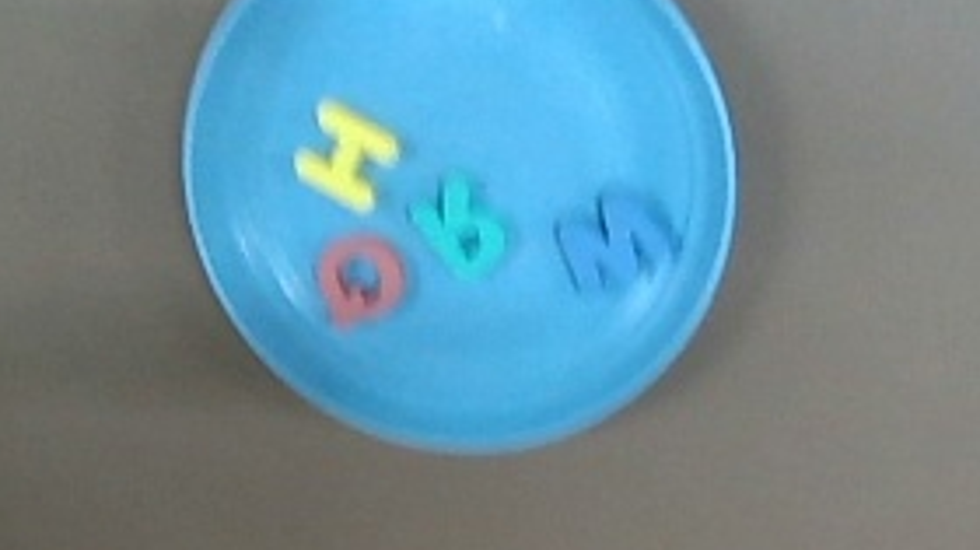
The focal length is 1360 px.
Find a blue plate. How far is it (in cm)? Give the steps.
Position in the image: (463, 134)
Edge pixels: (187, 171), (733, 171)
Size in the image = 733 - 187 = 546 px
True size ~ 19.7 cm
Depth = focal length * true size / size in the image = 1360 * 19.7 / 546 = 49.1 cm
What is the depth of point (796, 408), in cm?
53.4
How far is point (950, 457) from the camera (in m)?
0.539
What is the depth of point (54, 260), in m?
0.529
